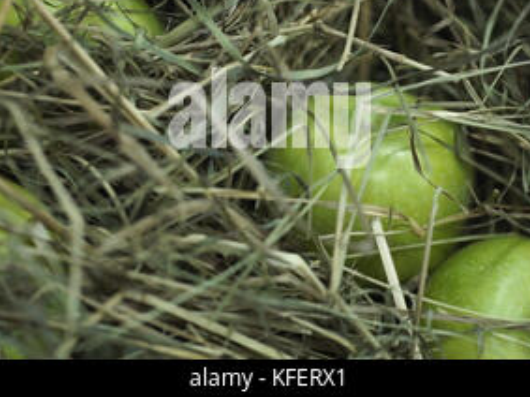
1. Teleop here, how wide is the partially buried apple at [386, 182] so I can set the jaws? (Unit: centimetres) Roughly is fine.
8 cm.
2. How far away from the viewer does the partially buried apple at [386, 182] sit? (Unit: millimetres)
481 mm.
